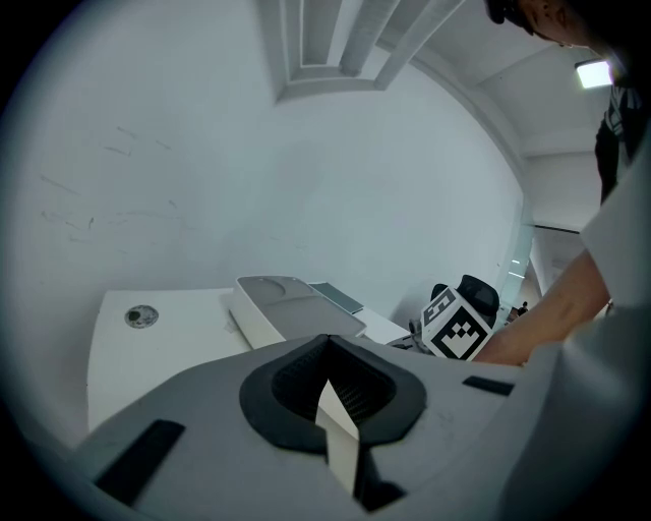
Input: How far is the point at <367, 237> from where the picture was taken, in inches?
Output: 31.8 in or so.
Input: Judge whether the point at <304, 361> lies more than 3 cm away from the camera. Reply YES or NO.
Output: YES.
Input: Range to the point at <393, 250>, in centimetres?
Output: It's 84.7 cm away.
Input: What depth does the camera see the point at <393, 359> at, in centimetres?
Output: About 6.4 cm.
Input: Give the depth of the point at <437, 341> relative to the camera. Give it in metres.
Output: Roughly 0.131 m.
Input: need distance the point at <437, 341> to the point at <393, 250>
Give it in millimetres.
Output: My estimate is 777 mm.
